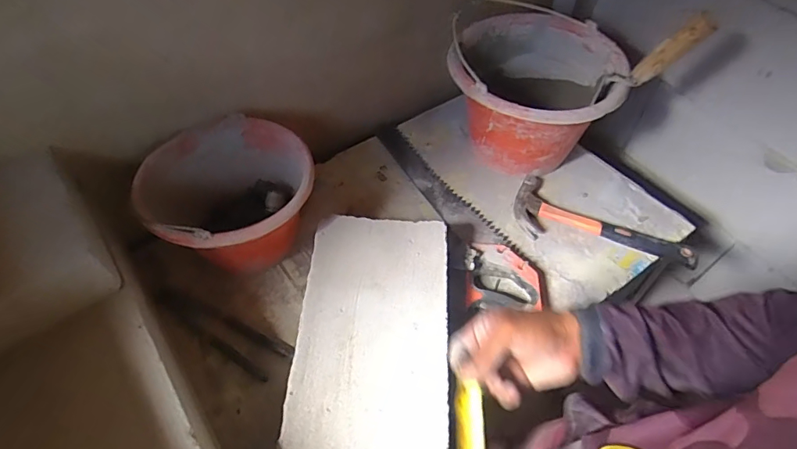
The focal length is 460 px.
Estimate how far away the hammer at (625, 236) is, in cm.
78.3
